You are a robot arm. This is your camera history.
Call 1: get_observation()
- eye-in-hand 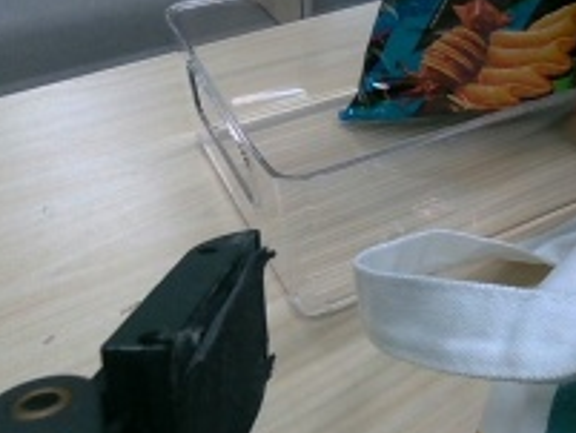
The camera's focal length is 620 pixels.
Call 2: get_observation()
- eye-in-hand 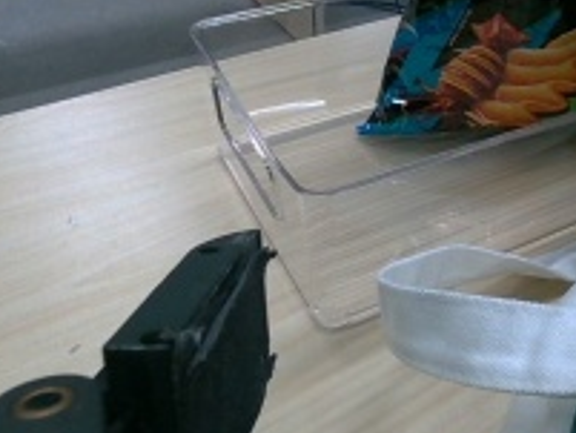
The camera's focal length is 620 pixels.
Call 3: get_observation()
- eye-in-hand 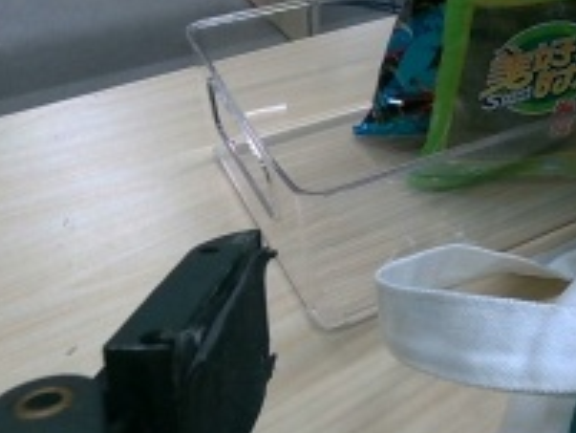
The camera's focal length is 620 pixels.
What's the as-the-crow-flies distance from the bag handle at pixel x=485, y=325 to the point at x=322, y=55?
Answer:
246 millimeters
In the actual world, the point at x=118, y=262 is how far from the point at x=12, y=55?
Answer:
1730 millimeters
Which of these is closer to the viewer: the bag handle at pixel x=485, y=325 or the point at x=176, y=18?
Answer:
The bag handle at pixel x=485, y=325
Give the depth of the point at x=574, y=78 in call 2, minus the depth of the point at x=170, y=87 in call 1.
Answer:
-106 millimeters
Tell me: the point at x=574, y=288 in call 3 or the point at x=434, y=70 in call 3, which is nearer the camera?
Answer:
The point at x=574, y=288 in call 3
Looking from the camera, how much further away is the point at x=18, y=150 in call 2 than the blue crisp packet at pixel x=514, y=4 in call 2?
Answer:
108 millimeters
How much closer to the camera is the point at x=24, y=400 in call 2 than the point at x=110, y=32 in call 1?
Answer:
1791 millimeters
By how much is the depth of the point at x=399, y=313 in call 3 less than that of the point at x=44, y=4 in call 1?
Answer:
1829 millimeters
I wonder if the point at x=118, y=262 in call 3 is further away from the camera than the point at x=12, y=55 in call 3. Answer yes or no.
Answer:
No
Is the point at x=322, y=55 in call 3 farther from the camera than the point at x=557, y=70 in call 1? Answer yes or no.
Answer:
Yes
